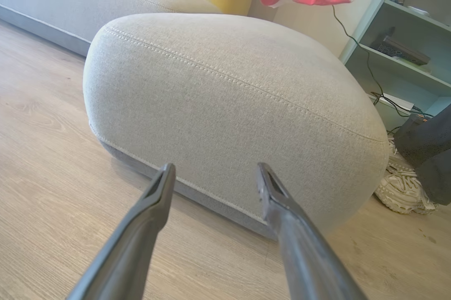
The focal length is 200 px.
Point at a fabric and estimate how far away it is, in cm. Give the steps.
Pixel: (220, 94)
Opposite edges: (97, 34), (379, 179)
Size in pixels = √((379 − 97)² + (179 − 34)²) = 317 px
Actual size ≈ 51.8 cm
Distance = focal length × actual size ÷ size in pixels = 200 × 51.8 ÷ 317 = 32.7 cm
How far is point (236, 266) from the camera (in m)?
0.433
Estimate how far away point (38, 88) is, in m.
0.685
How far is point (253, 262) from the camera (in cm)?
45.2
